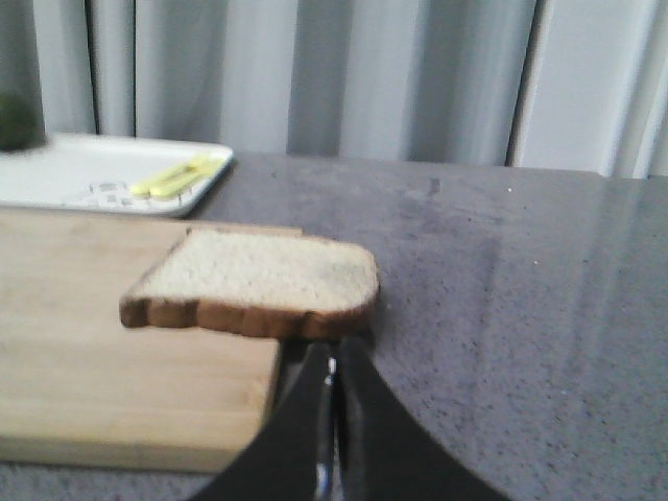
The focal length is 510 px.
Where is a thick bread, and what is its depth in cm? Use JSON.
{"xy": [258, 286], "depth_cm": 30.3}
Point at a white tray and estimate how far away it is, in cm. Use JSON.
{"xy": [85, 172], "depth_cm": 59.1}
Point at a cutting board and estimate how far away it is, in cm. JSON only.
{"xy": [98, 391], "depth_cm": 23.2}
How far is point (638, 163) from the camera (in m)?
0.709
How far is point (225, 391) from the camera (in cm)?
23.6
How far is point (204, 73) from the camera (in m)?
0.754
